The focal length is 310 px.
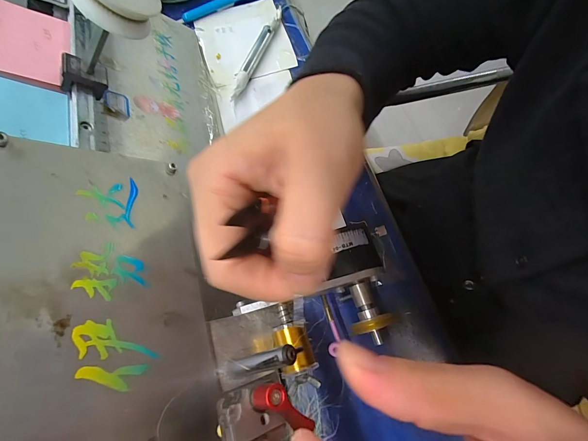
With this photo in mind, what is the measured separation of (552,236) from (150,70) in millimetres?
376

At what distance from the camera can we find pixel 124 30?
0.617 ft

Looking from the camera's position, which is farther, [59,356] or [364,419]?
[364,419]

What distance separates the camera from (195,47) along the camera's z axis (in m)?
0.375

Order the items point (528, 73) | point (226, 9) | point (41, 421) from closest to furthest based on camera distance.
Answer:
point (41, 421) → point (528, 73) → point (226, 9)

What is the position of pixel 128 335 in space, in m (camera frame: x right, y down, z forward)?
(-0.084, 0.058, 0.159)

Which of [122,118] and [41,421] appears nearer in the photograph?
[41,421]

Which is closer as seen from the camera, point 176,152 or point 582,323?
point 582,323

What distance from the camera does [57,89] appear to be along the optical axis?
0.749ft

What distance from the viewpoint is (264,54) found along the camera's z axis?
14.73 inches

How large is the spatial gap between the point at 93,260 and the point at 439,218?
39.1cm

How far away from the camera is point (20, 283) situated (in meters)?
0.138

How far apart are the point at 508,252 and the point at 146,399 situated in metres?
0.275

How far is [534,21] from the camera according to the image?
202 mm

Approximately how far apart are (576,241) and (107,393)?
0.290 m

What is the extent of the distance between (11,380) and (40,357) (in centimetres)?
1.1

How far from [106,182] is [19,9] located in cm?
18.5

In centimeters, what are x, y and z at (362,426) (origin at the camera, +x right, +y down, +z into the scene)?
(5.3, 16.1, 25.1)

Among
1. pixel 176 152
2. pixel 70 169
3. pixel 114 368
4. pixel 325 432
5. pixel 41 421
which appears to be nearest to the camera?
pixel 41 421

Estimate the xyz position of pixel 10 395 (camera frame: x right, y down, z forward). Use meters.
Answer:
(-0.111, 0.068, 0.123)

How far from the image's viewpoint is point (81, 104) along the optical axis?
223mm

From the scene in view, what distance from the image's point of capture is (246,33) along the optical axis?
0.404 m

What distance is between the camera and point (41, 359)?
0.133 m
